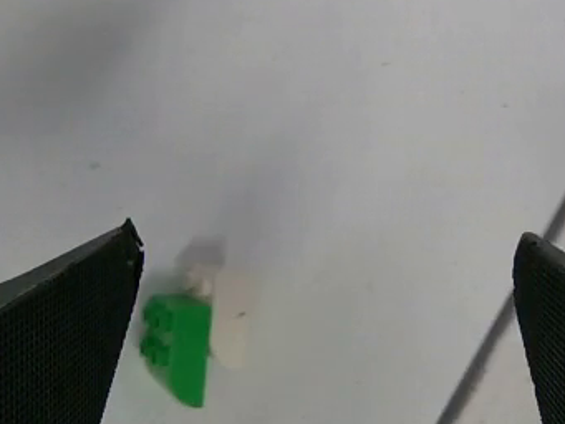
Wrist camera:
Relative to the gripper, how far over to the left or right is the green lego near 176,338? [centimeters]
7 cm left, roughly.
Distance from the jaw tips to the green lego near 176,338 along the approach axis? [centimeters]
Roughly 4 cm ahead of the tips.
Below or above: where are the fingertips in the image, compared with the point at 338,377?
In the image, the fingertips are above the point at 338,377.
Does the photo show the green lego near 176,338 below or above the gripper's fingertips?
The green lego near 176,338 appears below the gripper's fingertips in the photo.
